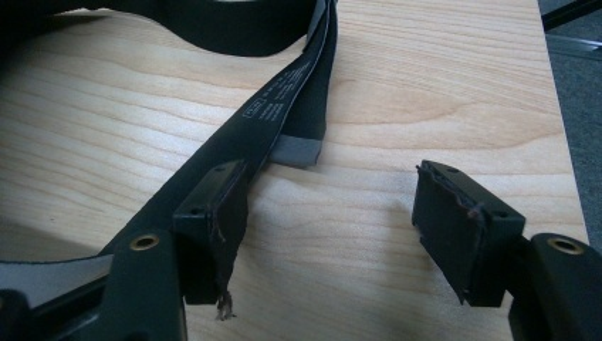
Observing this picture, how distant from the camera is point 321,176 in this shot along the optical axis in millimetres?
118

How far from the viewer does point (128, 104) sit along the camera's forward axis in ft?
0.445

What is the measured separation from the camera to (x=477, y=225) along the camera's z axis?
66 millimetres

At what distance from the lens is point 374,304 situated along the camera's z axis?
0.315 ft

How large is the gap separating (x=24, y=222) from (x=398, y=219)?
0.133m

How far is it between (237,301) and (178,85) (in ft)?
0.323

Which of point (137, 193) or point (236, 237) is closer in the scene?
point (236, 237)

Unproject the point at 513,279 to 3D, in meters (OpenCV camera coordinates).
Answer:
(0.045, 0.023, 0.064)

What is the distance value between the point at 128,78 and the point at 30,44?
0.062 meters

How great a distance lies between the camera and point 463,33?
0.159 meters

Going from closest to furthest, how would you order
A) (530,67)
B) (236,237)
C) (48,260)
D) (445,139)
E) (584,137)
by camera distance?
1. (236,237)
2. (48,260)
3. (445,139)
4. (530,67)
5. (584,137)

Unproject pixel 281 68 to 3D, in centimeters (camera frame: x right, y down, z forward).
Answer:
(-0.9, -4.8, 14.6)

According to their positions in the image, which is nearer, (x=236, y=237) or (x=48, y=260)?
(x=236, y=237)

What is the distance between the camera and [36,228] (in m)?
0.108

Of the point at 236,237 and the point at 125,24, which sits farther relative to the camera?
the point at 125,24

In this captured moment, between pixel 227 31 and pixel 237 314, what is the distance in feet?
0.416

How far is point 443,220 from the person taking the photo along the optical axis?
7.9cm

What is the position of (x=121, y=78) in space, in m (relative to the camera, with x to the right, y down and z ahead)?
(-0.084, -0.043, 0.143)

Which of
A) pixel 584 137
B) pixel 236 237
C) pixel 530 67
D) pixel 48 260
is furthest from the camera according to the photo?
pixel 584 137

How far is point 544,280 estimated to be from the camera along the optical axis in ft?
0.176

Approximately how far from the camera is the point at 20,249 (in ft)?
0.344

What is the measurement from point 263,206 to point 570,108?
1.159 m
